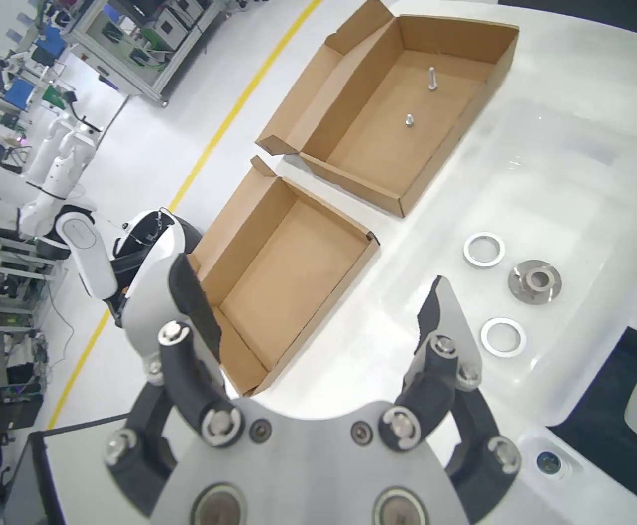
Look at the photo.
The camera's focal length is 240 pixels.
### Please report the distance between the lens and the metal flange at 535,282. Answer in centimeters. Number only.
27.7

### Estimate the camera's range to the spot at pixel 175,150. Answer in centimeters. Number only.
208.9

### In this picture, how far from the camera is the spot at pixel 203,207? Answer in centimeters. Number only.
175.7

